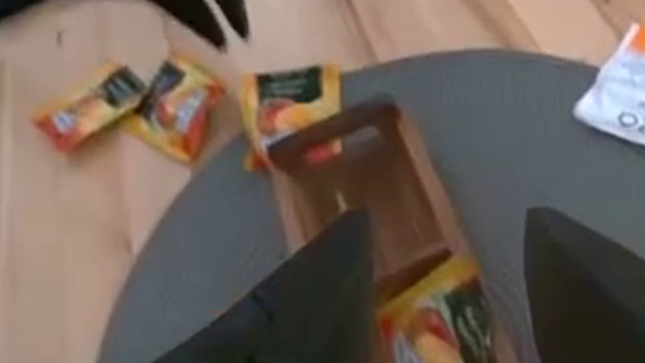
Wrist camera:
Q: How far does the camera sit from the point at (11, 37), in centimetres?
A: 59.3 centimetres
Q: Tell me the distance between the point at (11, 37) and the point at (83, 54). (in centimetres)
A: 8.9 centimetres
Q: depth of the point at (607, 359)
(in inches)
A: 3.0 inches
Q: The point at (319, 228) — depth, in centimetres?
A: 37.4 centimetres
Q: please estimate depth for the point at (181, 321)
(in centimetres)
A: 39.8 centimetres
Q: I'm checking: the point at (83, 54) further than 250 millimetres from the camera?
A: yes
